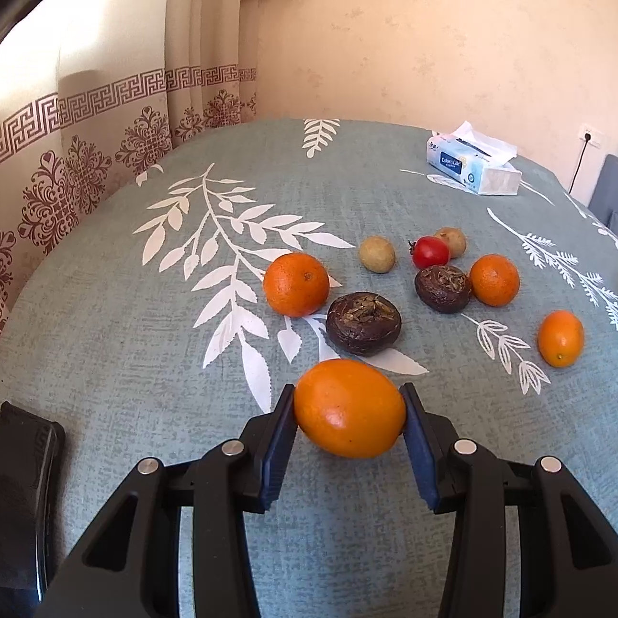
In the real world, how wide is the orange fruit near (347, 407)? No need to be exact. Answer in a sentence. In reality, the orange fruit near (347, 407) is 42 mm wide.
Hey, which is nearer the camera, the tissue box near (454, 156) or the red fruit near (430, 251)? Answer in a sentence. The nearer to the camera, of the tissue box near (454, 156) and the red fruit near (430, 251), is the red fruit.
